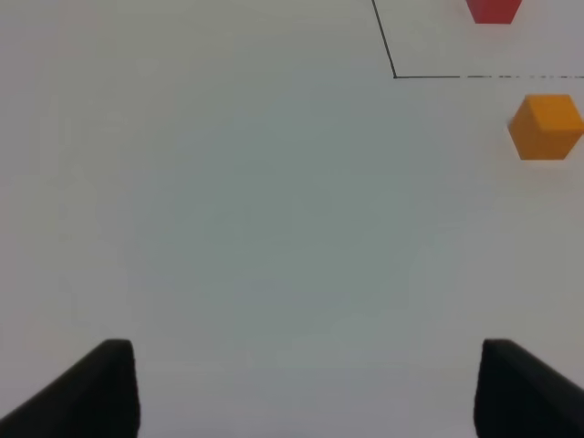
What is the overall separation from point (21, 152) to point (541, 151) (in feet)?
1.40

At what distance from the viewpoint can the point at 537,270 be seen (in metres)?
0.41

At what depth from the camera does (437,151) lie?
48.3cm

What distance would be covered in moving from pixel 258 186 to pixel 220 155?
4.6cm

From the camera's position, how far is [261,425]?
324 mm

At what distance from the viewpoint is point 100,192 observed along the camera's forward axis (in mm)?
424

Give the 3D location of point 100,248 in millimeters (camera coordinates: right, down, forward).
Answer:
(-138, 18, 392)

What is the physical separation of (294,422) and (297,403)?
1.1cm

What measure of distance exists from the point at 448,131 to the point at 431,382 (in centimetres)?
24.2

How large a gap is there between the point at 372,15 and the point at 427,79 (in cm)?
11.3

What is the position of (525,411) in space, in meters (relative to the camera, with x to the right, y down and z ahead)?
(0.041, 0.034, 0.101)

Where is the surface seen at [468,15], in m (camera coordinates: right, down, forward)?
(0.189, -0.229, 0.616)

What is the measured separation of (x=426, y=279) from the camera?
39.8 centimetres

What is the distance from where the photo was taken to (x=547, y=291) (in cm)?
40.0

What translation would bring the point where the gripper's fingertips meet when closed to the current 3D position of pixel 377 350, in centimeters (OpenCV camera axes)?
(4.9, 5.3, 23.7)

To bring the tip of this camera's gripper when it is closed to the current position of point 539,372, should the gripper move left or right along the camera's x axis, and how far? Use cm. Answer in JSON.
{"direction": "right", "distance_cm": 4.1}

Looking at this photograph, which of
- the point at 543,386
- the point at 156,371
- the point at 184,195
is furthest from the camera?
the point at 184,195

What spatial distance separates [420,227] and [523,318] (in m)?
0.10

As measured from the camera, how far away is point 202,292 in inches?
14.84

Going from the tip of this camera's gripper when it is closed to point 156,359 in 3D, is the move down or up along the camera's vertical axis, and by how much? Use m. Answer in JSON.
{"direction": "down", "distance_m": 0.055}

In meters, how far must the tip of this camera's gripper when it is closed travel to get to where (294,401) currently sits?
0.23

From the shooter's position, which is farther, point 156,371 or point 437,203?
point 437,203

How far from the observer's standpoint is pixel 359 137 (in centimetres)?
48.7

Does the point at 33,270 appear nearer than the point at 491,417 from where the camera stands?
No

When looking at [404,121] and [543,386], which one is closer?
[543,386]

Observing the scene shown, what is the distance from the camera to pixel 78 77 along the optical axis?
50.5 cm

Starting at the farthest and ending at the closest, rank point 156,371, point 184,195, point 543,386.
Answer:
point 184,195 → point 156,371 → point 543,386
